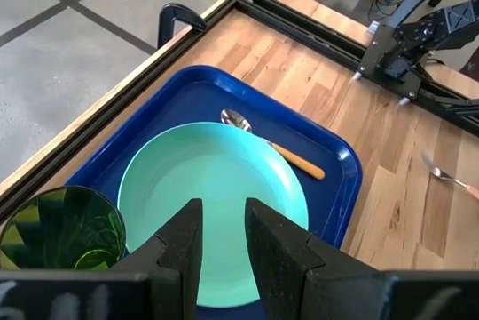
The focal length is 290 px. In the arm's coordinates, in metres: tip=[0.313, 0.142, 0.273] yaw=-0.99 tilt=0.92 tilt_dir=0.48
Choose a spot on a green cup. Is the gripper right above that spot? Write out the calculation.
Green cup: at (63, 234)
Spot straight below the gripper: (178, 301)
Gap right in the image ≈ -0.119 m
Gap up in the image ≈ 0.046 m
Image right, in the arm's axes = (cos(yaw), sin(yaw)) = (cos(-0.99), sin(-0.99)) = (0.549, -0.836)
Image up, in the arm's axes = (-sin(yaw), cos(yaw)) = (0.836, 0.549)
Move = gap right × image right + gap up × image up = -0.119 × (0.549, -0.836) + 0.046 × (0.836, 0.549) = (-0.027, 0.125) m
New position = tip + move = (0.313, 0.142) + (-0.027, 0.125) = (0.286, 0.267) m
Length of the move = √((-0.027)² + 0.125²) = 0.128 m
Lined up (within 0.02 m)? 0.128 ≥ 0.02, so no
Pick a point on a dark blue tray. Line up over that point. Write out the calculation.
Dark blue tray: at (201, 92)
Spot straight below the gripper: (178, 301)
Gap right in the image ≈ 0.027 m
Gap up in the image ≈ 0.344 m
Image right, in the arm's axes = (cos(yaw), sin(yaw)) = (cos(-0.99), sin(-0.99)) = (0.549, -0.836)
Image up, in the arm's axes = (-sin(yaw), cos(yaw)) = (0.836, 0.549)
Move = gap right × image right + gap up × image up = 0.027 × (0.549, -0.836) + 0.344 × (0.836, 0.549) = (0.302, 0.166) m
New position = tip + move = (0.313, 0.142) + (0.302, 0.166) = (0.615, 0.308) m
Length of the move = √(0.302² + 0.166²) = 0.345 m
Lined up already (within 0.02 m)? 0.345 ≥ 0.02, so no
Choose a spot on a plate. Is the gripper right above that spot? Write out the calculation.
Plate: at (205, 160)
Spot straight below the gripper: (178, 301)
Gap right in the image ≈ 0.032 m
Gap up in the image ≈ 0.195 m
Image right, in the arm's axes = (cos(yaw), sin(yaw)) = (cos(-0.99), sin(-0.99)) = (0.549, -0.836)
Image up, in the arm's axes = (-sin(yaw), cos(yaw)) = (0.836, 0.549)
Move = gap right × image right + gap up × image up = 0.032 × (0.549, -0.836) + 0.195 × (0.836, 0.549) = (0.181, 0.080) m
New position = tip + move = (0.313, 0.142) + (0.181, 0.080) = (0.494, 0.222) m
Length of the move = √(0.181² + 0.080²) = 0.198 m
Lined up (within 0.02 m)? 0.198 ≥ 0.02, so no
